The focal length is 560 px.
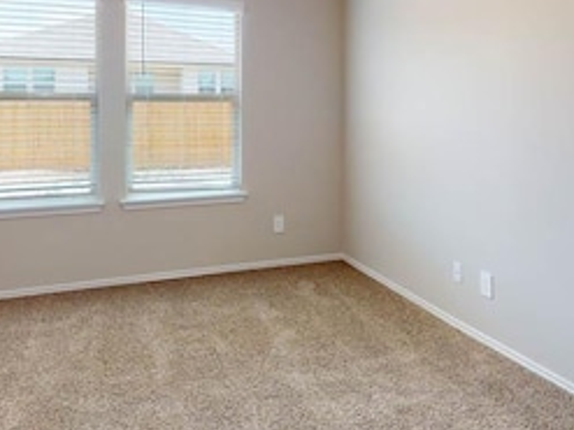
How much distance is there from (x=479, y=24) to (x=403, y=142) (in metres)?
1.07

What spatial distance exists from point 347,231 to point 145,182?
1.71 meters

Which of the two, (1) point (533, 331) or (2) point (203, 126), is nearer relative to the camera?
(1) point (533, 331)

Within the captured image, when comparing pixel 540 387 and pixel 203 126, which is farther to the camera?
pixel 203 126

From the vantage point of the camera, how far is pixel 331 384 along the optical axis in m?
2.75

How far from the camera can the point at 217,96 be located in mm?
4453

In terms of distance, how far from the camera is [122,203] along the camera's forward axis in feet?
13.9

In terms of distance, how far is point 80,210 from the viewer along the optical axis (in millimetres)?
4163

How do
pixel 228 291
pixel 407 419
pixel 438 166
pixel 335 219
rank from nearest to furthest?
pixel 407 419 < pixel 438 166 < pixel 228 291 < pixel 335 219

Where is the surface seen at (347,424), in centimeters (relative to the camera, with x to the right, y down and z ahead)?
(25, 84, 241)

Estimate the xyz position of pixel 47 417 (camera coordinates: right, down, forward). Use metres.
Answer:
(-1.00, 0.83, 2.51)

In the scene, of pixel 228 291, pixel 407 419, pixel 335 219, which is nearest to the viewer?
pixel 407 419

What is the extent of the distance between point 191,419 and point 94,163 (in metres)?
2.36

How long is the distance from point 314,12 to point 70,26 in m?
1.89

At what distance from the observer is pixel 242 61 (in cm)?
440

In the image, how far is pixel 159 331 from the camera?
344 centimetres

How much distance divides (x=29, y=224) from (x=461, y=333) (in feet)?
9.79

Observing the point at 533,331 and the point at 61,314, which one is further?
the point at 61,314

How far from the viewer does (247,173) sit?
4.56 m

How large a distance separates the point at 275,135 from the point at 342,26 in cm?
110

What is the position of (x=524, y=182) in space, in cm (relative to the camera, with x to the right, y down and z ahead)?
(120, -18, 277)

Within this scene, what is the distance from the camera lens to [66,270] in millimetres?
4180

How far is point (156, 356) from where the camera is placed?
3099 millimetres
